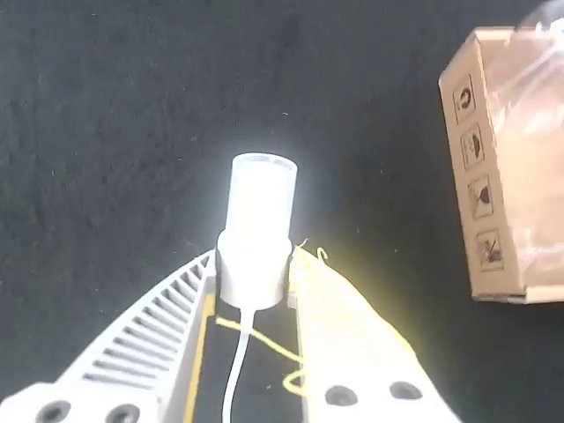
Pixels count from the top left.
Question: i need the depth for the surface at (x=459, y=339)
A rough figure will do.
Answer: Somewhere near 0.24 m.

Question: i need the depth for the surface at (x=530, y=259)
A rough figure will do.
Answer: Somewhere near 0.26 m.

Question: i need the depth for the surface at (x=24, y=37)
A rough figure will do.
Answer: Somewhere near 0.30 m.

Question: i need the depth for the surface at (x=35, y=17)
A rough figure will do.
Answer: Somewhere near 0.30 m.

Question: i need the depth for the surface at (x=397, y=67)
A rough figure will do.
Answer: Somewhere near 0.29 m.

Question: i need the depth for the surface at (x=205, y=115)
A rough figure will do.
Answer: Somewhere near 0.28 m.

